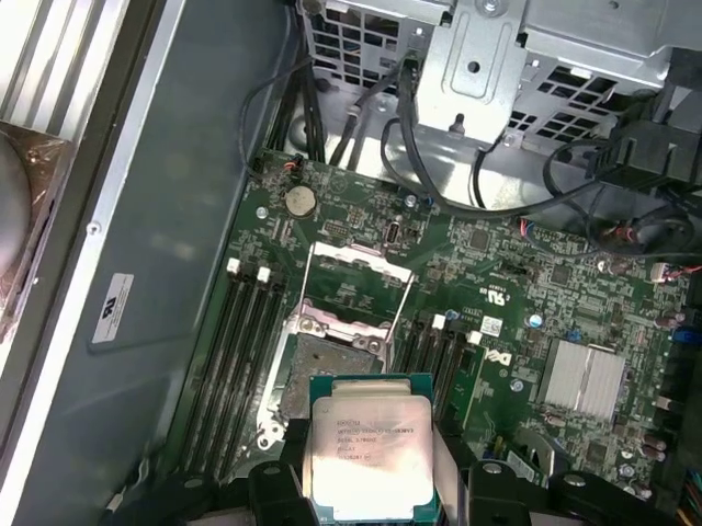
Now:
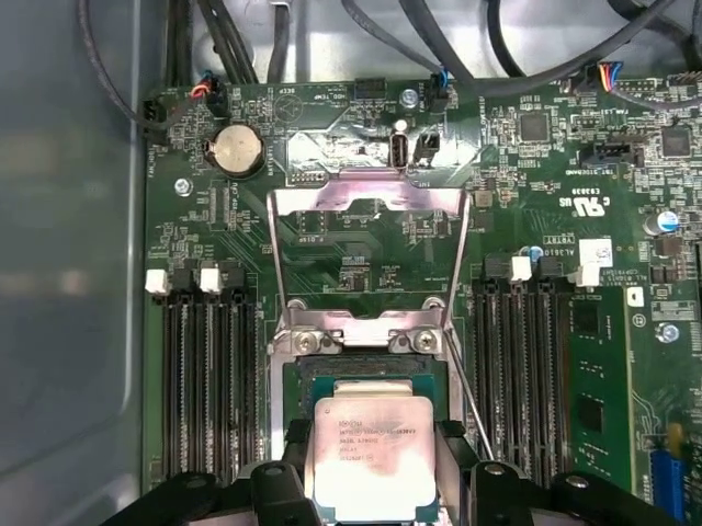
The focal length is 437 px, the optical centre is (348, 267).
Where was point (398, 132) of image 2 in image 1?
[396, 222]
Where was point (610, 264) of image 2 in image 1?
[497, 335]
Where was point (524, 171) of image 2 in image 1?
[465, 265]
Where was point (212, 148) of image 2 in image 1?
[286, 196]
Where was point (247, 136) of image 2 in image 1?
[308, 195]
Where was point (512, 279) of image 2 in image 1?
[433, 326]
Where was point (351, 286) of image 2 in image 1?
[342, 301]
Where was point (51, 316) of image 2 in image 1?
[183, 272]
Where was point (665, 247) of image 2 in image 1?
[530, 335]
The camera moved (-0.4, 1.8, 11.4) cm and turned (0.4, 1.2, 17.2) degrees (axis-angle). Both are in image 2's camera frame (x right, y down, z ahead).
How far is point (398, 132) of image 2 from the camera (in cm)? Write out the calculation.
Match in image 1: (396, 222)
Lens distortion: small
Without the rotation = (396, 222) rotated by (-0.4, -1.2, -17.2) degrees = (372, 214)
Parallax in y = 214 − 132 = 82 px
Pixels from centre = 214 − 267 = -53 px
Depth = (focal length × move down − pixels from centre × move ahead) / parallax = (437 × 1.8 − (-53) × 11.4) / 82 = (786.6 − (-604.2)) / 82 = 1390.8 / 82 = 17.0 cm
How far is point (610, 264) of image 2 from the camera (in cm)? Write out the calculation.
Match in image 1: (497, 335)
Lens distortion: small
Without the rotation = (497, 335) rotated by (-0.4, -1.2, -17.2) degrees = (501, 292)
Parallax in x = 501 − 610 = -109 px
Pixels from centre = 501 − 348 = 153 px
Depth = (focal length × move right − pixels from centre × move ahead) / parallax = (437 × (-0.4) − 153 × 11.4) / (-109) = (-174.8 − 1744.2) / (-109) = -1919 / (-109) = 17.6 cm
